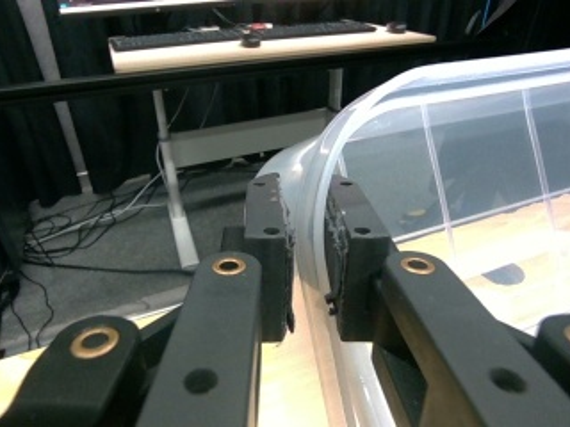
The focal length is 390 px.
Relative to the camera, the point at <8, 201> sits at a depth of 1.3 m.
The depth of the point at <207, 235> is 1.6 m.
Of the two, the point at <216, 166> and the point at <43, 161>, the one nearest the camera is the point at <43, 161>.
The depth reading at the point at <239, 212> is 1.8 m.
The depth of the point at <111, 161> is 1.9 m.
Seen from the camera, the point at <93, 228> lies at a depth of 1.7 m.
